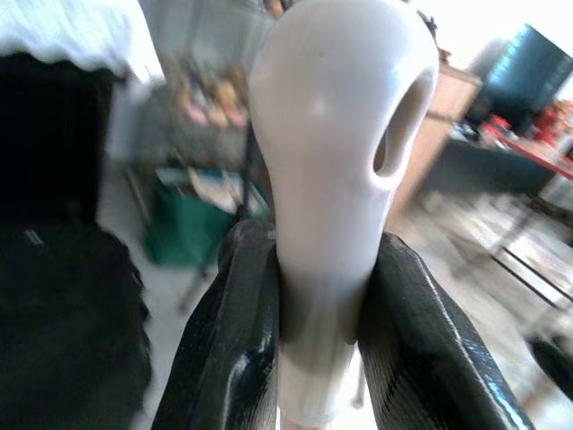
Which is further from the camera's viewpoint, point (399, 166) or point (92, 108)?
point (92, 108)

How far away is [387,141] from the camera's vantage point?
6.2 centimetres

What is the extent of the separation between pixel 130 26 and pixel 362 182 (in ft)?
2.27

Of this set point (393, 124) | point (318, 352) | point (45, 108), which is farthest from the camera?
point (45, 108)

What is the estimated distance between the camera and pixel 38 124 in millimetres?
784

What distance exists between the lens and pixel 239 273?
6.7cm

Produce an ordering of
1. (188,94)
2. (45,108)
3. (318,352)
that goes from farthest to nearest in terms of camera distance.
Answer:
(188,94) > (45,108) > (318,352)

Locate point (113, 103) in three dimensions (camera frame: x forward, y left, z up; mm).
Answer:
(799, 392, 241)

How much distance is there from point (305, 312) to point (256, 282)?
0.054 feet

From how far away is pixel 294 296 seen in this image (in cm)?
7.5

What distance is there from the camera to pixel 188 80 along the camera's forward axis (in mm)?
1209

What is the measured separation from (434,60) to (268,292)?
50 mm

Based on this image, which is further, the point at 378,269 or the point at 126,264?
the point at 126,264

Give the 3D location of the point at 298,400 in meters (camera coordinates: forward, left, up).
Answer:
(0.101, -0.002, -0.053)

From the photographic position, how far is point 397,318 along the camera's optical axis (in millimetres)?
61

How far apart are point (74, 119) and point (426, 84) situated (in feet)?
2.99

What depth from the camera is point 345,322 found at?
3.11 inches

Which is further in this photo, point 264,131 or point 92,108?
point 92,108

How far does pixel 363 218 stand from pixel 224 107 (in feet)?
4.11

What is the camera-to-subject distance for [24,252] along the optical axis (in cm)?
77.9

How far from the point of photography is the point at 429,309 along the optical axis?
60 mm

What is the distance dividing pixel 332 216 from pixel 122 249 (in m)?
0.91

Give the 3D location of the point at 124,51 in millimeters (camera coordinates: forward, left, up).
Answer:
(622, 287, 277)
